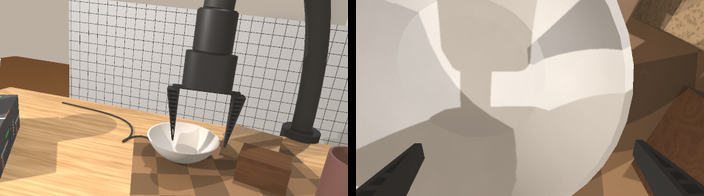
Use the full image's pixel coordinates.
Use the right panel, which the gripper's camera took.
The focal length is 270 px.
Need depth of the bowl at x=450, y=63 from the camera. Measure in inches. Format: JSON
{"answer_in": 5.2}
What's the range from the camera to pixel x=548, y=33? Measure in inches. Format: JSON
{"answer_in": 4.8}
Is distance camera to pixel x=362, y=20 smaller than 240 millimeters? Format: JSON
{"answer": true}
